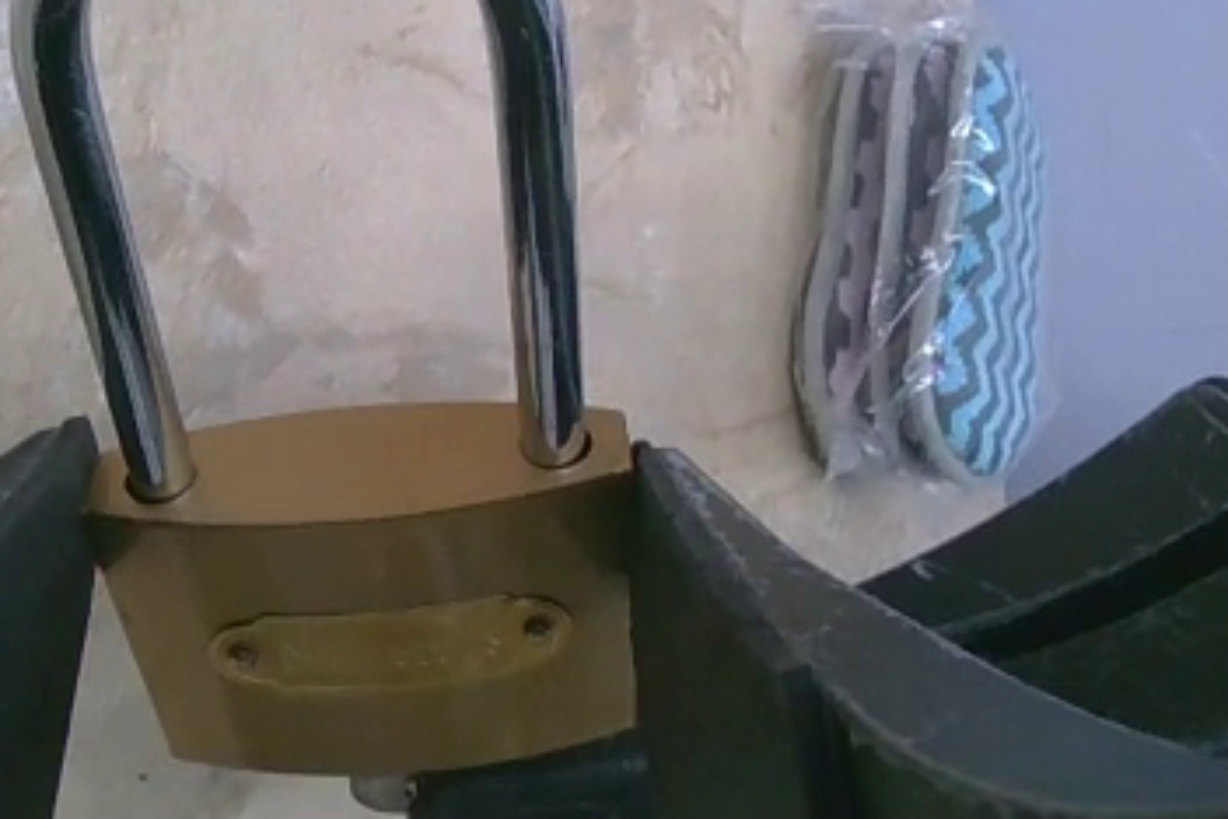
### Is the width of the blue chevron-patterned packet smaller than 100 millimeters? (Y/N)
Y.

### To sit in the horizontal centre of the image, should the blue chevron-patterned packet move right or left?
left

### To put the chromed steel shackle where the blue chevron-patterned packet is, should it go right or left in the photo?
right

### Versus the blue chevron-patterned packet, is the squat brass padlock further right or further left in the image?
left

